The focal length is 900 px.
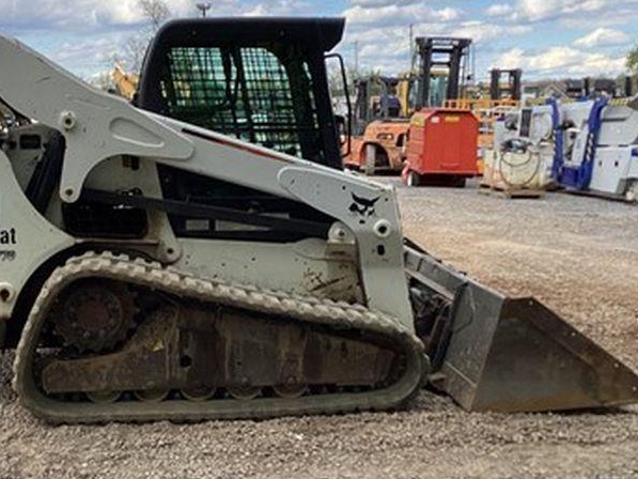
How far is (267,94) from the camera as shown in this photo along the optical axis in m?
5.11

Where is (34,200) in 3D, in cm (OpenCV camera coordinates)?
(-142, -20, 441)

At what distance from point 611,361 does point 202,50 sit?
8.82 ft

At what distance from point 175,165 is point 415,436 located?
1731 millimetres

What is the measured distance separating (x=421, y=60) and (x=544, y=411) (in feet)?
64.8

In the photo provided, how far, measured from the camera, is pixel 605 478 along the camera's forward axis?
3847mm

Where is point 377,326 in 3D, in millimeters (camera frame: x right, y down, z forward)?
(282, 422, 4422)

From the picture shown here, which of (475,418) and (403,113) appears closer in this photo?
(475,418)

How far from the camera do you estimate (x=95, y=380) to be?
168 inches

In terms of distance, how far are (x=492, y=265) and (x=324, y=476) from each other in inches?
229

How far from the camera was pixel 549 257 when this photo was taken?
32.5 ft

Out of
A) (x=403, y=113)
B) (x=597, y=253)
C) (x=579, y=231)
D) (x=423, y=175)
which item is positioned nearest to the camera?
(x=597, y=253)

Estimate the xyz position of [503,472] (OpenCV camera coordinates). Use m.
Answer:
(0.77, 0.97, 3.87)

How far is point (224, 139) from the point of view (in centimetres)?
450

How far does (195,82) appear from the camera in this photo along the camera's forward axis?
501 cm

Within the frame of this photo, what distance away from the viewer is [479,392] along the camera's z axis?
4.53 meters

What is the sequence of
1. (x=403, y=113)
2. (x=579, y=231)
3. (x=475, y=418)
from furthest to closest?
(x=403, y=113)
(x=579, y=231)
(x=475, y=418)

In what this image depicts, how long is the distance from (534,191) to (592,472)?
542 inches

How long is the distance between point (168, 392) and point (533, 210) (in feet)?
37.6

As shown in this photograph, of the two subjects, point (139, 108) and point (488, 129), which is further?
point (488, 129)

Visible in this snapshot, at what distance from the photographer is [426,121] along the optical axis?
18.4 metres

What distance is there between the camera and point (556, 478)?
3.83 meters

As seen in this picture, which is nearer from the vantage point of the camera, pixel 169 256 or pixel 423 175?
pixel 169 256
